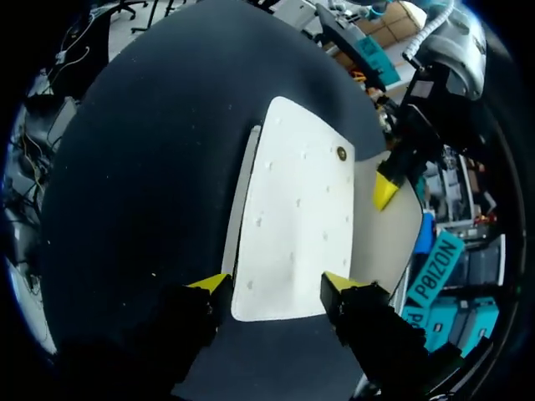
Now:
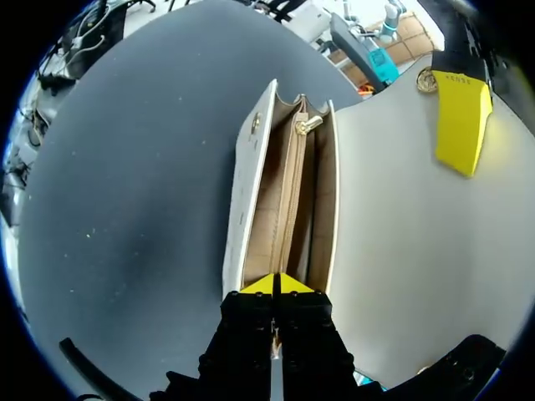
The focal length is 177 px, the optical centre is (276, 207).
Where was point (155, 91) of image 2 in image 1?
[200, 99]
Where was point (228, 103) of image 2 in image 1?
hidden
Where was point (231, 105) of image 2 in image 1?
hidden
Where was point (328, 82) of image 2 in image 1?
[338, 81]
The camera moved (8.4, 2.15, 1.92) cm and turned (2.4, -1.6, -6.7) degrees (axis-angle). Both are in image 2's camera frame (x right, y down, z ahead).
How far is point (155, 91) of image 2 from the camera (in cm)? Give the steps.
Same point in image 1: (200, 99)
Lens distortion: too large to triangulate
Estimated depth: about 14.5 cm
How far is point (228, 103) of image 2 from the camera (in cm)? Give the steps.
Same point in image 1: hidden, so can't triangulate
Estimated depth: about 20.5 cm
